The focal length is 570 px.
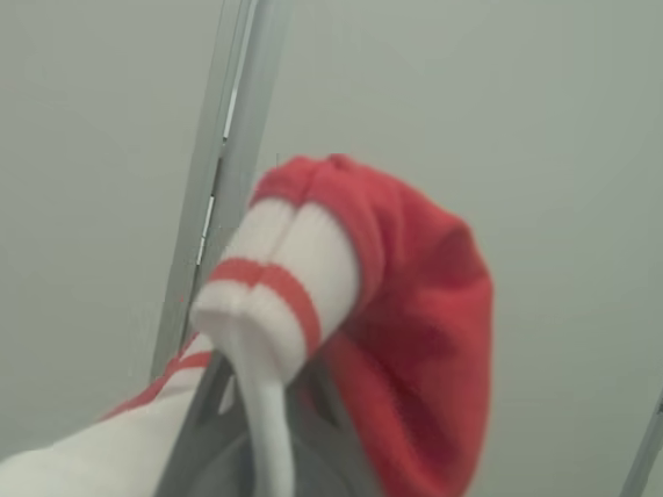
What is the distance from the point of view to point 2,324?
0.534 meters

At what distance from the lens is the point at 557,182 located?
91.8cm

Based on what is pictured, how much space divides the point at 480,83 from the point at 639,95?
1.127 ft

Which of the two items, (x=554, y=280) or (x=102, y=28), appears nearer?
(x=102, y=28)

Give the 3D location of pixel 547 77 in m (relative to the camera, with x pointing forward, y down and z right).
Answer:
(0.864, -0.243, 0.306)

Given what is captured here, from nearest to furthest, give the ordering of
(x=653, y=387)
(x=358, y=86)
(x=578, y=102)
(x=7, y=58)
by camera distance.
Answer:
(x=7, y=58)
(x=358, y=86)
(x=578, y=102)
(x=653, y=387)

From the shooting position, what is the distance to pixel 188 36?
0.591m

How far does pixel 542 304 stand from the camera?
95.9cm

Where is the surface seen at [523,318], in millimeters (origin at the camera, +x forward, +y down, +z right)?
(943, 115, 307)

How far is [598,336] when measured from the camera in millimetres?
1051

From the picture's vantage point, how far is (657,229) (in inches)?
42.35

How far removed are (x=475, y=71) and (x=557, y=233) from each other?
308 millimetres

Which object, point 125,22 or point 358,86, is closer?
point 125,22

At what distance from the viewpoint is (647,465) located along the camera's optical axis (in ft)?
3.890

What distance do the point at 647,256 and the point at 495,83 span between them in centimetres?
49.3

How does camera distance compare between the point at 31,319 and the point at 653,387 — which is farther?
the point at 653,387

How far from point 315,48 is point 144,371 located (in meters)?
0.416

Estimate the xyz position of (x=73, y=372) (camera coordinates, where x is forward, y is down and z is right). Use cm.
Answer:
(58.0, 13.2, -27.6)

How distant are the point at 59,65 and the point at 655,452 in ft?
4.179

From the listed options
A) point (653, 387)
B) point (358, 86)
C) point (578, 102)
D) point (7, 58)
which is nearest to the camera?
point (7, 58)

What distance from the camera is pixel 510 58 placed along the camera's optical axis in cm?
82.3

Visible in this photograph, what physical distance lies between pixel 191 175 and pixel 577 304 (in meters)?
0.712

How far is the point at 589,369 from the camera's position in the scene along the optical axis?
106.0 cm
